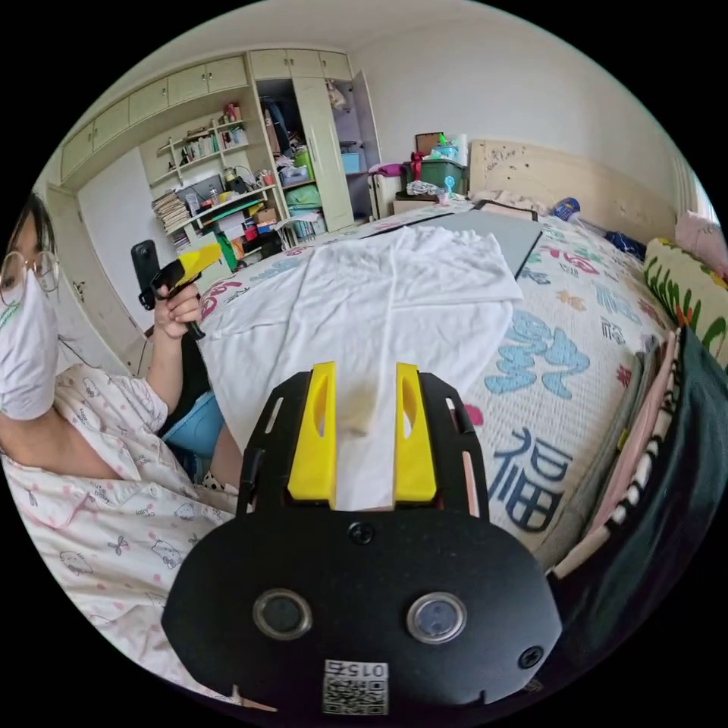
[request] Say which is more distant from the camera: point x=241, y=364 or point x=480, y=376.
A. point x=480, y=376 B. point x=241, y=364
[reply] B
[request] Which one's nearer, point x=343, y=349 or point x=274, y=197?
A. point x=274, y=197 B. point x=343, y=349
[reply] B
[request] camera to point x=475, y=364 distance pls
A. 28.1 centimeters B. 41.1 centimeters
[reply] A
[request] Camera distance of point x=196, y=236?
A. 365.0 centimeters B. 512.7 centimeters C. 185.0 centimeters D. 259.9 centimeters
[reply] C
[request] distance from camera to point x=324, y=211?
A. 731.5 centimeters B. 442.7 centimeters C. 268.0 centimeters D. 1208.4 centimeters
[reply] C
